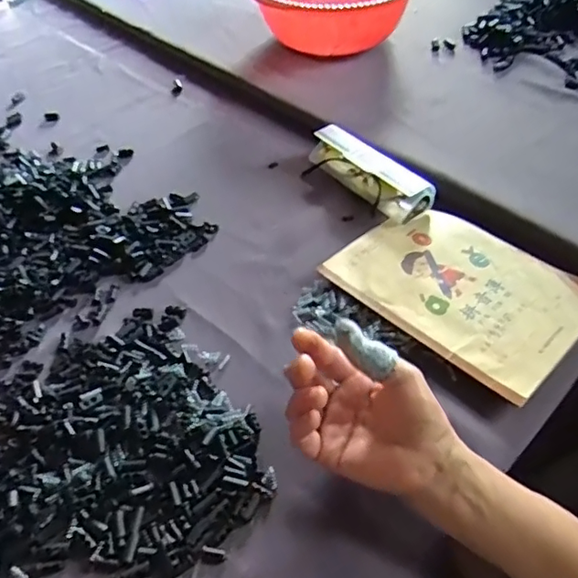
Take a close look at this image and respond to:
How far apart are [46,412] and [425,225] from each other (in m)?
0.376

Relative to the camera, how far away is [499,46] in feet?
2.446

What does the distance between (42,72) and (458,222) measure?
66.3cm

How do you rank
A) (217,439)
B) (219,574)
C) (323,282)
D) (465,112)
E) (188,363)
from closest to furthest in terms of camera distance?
(219,574), (217,439), (188,363), (323,282), (465,112)

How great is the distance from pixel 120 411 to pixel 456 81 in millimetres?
573

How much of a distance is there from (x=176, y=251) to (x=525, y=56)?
1.785ft

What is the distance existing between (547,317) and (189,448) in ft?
1.012

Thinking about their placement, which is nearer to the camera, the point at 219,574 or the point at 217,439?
the point at 219,574

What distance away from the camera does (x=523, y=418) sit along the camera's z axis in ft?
1.305

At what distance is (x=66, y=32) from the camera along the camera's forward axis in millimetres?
916

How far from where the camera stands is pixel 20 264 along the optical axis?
1.762 ft

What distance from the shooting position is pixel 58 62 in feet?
2.791

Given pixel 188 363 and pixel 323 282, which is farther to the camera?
pixel 323 282

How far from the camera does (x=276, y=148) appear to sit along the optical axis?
2.143 ft

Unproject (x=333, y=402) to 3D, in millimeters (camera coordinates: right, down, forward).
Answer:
(31, 80, 381)

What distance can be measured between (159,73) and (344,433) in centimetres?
63.5

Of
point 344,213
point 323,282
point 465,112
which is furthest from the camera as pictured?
point 465,112

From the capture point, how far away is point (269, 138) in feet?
2.190

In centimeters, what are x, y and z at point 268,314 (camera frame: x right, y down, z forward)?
(-1.8, 2.3, 49.4)

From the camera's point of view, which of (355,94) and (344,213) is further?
(355,94)

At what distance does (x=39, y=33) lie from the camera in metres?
0.918

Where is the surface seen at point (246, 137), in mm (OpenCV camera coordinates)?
(-52, -186, 677)

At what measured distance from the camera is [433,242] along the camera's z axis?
1.714 ft
